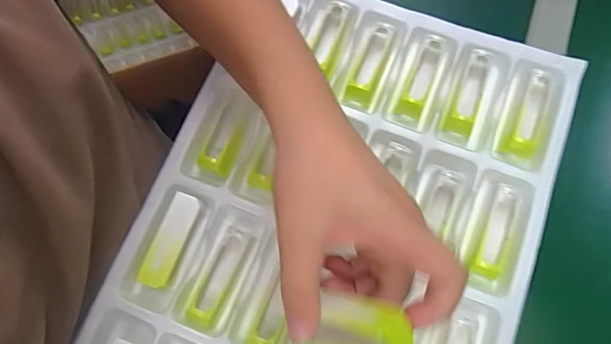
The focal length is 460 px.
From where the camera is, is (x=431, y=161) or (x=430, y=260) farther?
(x=431, y=161)

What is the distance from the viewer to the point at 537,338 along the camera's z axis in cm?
53.5

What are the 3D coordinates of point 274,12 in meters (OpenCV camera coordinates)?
(-0.021, -0.110, 0.314)

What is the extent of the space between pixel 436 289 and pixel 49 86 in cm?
23.9

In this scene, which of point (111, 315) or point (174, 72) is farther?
point (174, 72)

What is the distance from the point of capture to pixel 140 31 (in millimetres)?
1279

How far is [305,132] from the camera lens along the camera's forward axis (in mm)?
257

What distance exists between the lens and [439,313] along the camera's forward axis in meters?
0.241

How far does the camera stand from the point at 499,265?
1.195 feet

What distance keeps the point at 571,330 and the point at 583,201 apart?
149mm

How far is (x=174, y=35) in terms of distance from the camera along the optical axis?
1.285 m

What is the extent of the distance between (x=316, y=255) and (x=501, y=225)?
0.204 m

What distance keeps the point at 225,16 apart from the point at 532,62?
0.926 feet

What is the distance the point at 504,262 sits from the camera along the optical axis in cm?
36.5

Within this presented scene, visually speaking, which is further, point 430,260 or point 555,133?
point 555,133

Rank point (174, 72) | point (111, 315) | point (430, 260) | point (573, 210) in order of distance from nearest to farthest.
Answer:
point (430, 260), point (111, 315), point (573, 210), point (174, 72)

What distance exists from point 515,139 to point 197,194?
0.276 meters

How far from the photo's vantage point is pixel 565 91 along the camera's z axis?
1.337ft

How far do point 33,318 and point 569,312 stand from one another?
0.536 metres

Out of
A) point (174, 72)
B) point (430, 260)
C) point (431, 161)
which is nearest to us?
point (430, 260)

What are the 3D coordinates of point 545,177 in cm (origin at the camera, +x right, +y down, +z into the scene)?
(20.4, 0.4, 39.0)

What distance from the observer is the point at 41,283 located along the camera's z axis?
290mm

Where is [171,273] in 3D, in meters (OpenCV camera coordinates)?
(-0.108, 0.082, 0.370)
